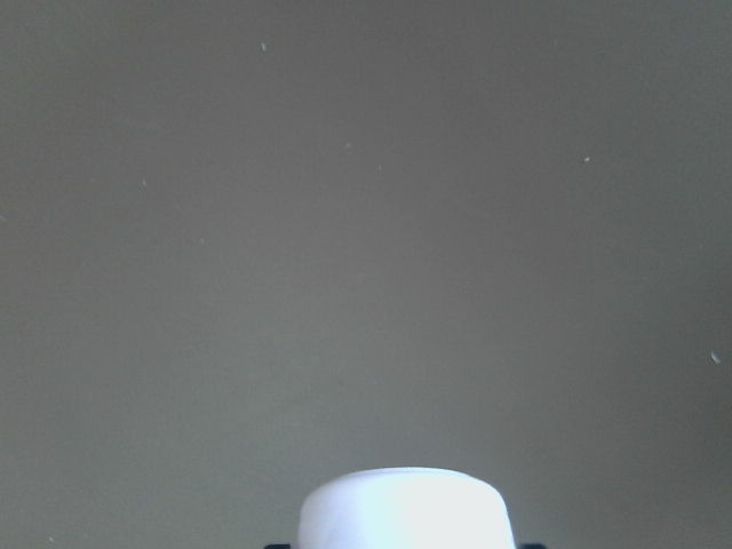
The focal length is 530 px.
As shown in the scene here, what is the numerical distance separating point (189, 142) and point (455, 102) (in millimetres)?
137

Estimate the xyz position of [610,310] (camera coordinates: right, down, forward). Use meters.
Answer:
(0.145, 0.020, 0.317)

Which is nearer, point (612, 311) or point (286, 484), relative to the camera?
point (612, 311)

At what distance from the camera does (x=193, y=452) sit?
0.415m

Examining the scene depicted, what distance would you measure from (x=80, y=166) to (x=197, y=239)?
2.80 inches

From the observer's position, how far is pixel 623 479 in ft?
1.313

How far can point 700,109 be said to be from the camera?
0.250 meters

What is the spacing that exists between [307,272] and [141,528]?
1.080 feet

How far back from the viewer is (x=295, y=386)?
36.8 centimetres

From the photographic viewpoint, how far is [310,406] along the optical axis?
1.242ft

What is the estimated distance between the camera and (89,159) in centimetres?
28.4

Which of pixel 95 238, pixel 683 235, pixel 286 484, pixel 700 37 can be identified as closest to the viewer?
pixel 700 37

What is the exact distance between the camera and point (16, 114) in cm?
27.2

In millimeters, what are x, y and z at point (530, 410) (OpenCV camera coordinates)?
(112, 91, 366)

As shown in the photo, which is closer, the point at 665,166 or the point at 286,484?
the point at 665,166

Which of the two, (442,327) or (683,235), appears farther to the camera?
(442,327)

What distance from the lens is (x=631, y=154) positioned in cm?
26.4

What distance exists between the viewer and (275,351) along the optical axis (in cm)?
35.2

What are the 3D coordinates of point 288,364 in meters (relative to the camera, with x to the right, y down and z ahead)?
(-0.052, 0.058, 0.358)

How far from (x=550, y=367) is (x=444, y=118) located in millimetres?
179

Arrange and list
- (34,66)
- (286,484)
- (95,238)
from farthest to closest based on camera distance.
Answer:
(286,484) > (95,238) > (34,66)

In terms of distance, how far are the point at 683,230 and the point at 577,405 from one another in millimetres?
138

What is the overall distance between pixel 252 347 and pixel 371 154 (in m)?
0.155
